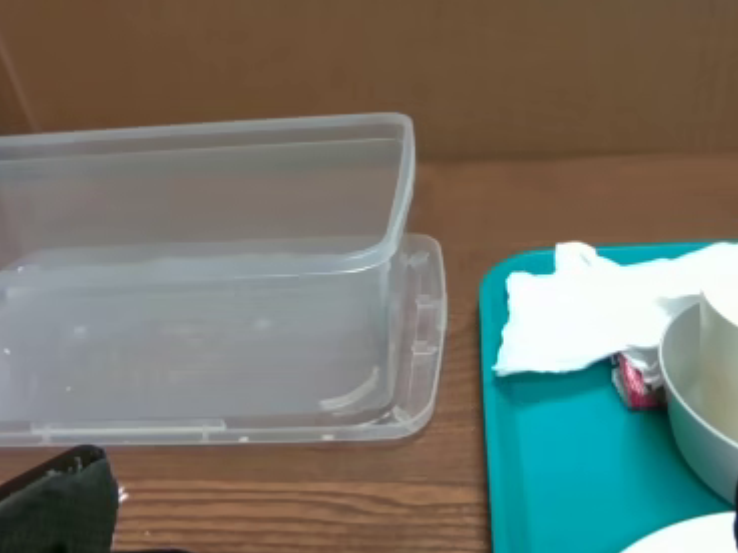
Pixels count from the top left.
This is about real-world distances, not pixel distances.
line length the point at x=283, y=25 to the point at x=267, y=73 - 4.9 cm
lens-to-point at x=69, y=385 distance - 34.2 cm
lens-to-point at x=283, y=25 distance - 57.7 cm
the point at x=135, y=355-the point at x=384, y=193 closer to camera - the point at x=135, y=355
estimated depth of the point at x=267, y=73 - 60.6 cm
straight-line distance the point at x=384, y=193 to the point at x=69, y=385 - 21.4 cm
